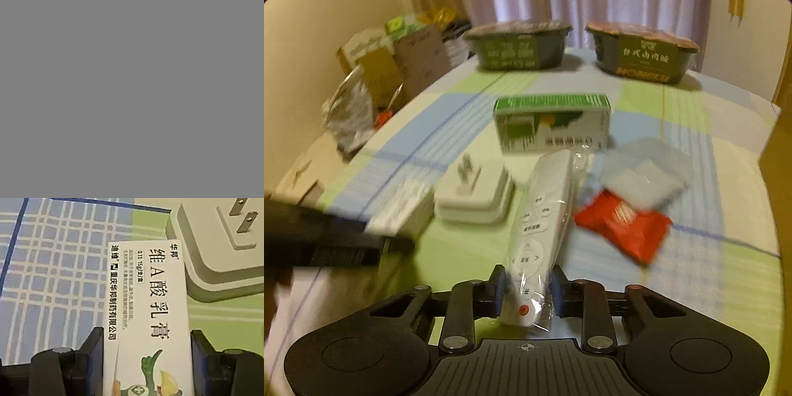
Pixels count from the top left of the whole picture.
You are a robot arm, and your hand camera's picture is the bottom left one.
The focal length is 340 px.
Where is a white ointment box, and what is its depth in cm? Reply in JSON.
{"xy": [148, 309], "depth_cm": 14.5}
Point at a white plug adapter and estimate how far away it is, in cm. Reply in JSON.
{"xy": [227, 250], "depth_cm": 18.2}
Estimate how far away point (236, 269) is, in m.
0.177
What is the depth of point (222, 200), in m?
0.200
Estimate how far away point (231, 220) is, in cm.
19.1
